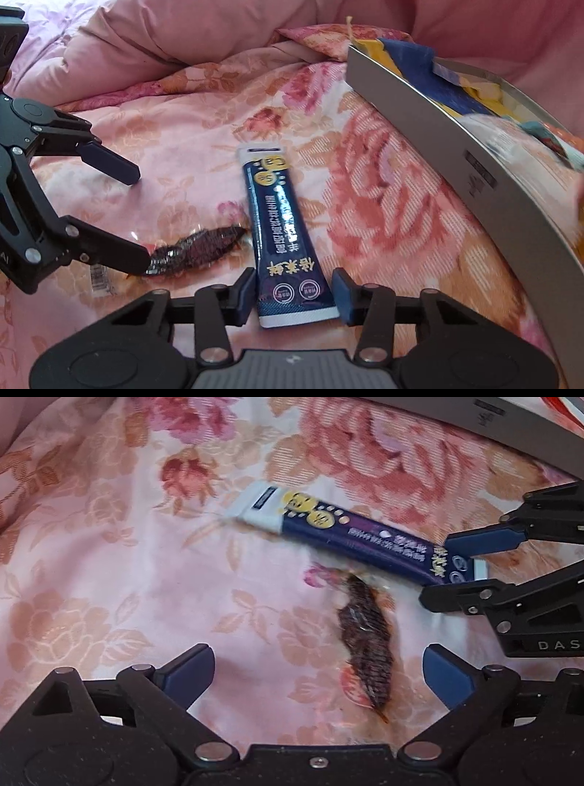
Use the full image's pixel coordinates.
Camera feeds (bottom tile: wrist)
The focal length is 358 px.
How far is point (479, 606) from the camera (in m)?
0.169
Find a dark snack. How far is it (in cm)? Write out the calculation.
Pixel: (365, 630)
Edge pixels: (349, 654), (390, 640)
Size in pixels = sqrt((390 - 349)^2 + (654 - 640)^2) = 43 px
Real size: about 2.3 cm
Distance = focal length * real size / size in pixels = 358 * 2.3 / 43 = 19.1 cm
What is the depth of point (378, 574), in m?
0.218
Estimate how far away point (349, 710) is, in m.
0.161
